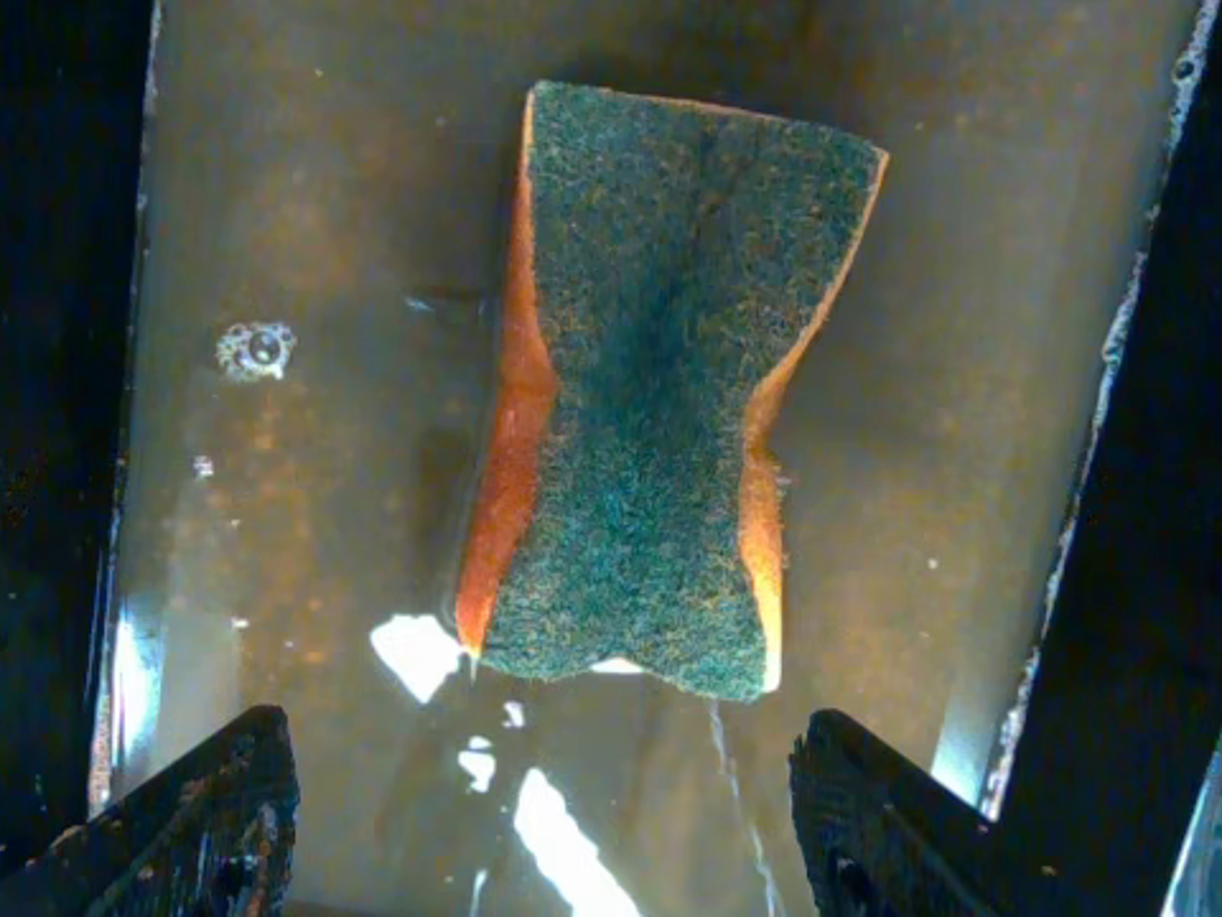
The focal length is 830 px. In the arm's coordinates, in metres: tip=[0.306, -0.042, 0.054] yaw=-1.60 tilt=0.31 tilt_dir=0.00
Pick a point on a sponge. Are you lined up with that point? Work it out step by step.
Sponge: at (693, 205)
Going straight down, the gripper lands at: (539, 667)
Gap right in the image ≈ 0.020 m
Gap up in the image ≈ 0.066 m
Image right, in the arm's axes = (cos(yaw), sin(yaw)) = (cos(-1.60), sin(-1.60)) = (-0.029, -1.000)
Image up, in the arm's axes = (-sin(yaw), cos(yaw)) = (1.000, -0.029)
Move = gap right × image right + gap up × image up = 0.020 × (-0.029, -1.000) + 0.066 × (1.000, -0.029) = (0.065, -0.022) m
New position = tip + move = (0.306, -0.042) + (0.065, -0.022) = (0.371, -0.064) m
Distance to move = √(0.065² + (-0.022)²) = 0.069 m
Lined up (within 0.02 m)? 0.069 ≥ 0.02, so no
